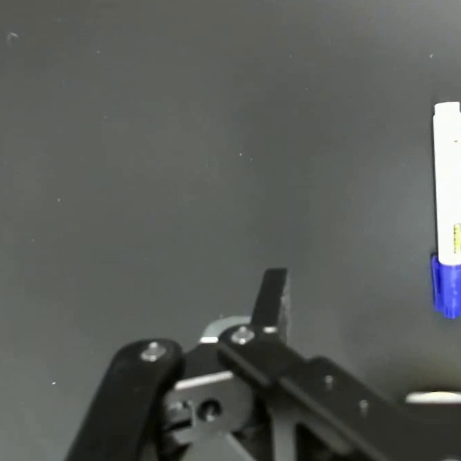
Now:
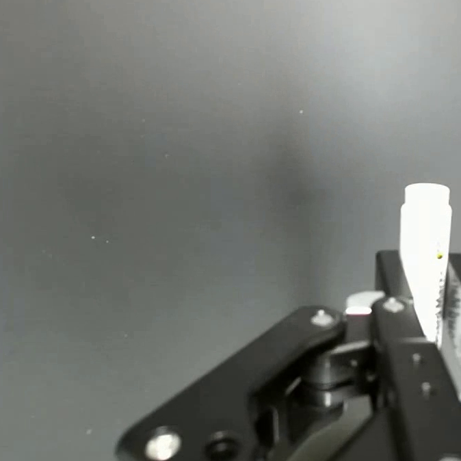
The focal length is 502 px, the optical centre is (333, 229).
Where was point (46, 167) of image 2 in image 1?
[210, 89]
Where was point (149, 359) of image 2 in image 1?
[273, 264]
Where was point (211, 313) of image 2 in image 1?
[328, 233]
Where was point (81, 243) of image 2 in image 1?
[230, 156]
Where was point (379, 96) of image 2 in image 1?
out of view
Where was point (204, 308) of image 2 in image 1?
[323, 227]
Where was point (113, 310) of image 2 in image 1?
[250, 218]
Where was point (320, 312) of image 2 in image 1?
on the gripper
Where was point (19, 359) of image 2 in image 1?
[177, 246]
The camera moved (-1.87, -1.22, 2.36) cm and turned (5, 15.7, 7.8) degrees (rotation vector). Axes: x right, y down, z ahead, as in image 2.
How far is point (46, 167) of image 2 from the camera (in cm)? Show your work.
In image 1: (210, 89)
Lens distortion: small
Corrected for the turn = (210, 89) rotated by (-5, -15.7, -7.8) degrees = (36, 151)
Disparity in y = 151 - 167 = -16 px
Pixels from centre = 151 - 229 = -78 px
Depth = (focal length * move down - pixels from centre * move ahead) / disparity = (502 * (-1.22) - (-78) * 2.36) / (-16) = (-612.44 - (-184.08)) / (-16) = -428.36 / (-16) = 26.8 cm
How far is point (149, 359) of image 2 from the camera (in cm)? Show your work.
In image 1: (273, 264)
Lens distortion: small
Corrected for the turn = (273, 264) rotated by (-5, -15.7, -7.8) degrees = (133, 331)
Disparity in y = 331 - 359 = -28 px
Pixels from centre = 331 - 229 = 102 px
Depth = (focal length * move down - pixels from centre * move ahead) / disparity = (502 * (-1.22) - 102 * 2.36) / (-28) = (-612.44 - 240.72) / (-28) = -853.16 / (-28) = 30.5 cm
